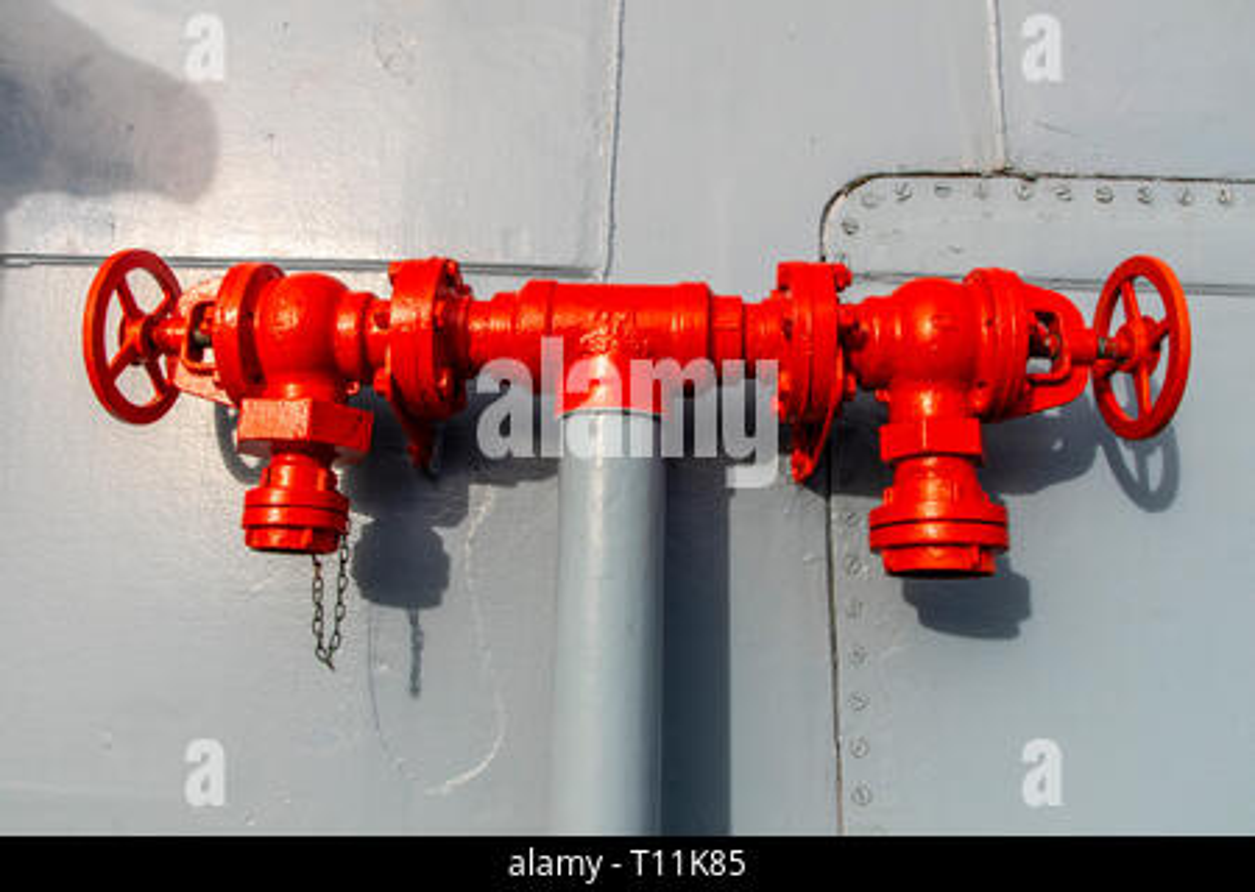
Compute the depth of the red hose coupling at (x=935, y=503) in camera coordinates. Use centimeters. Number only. 84.3
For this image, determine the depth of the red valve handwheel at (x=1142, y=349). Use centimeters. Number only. 88.2
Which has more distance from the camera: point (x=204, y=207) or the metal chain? point (x=204, y=207)
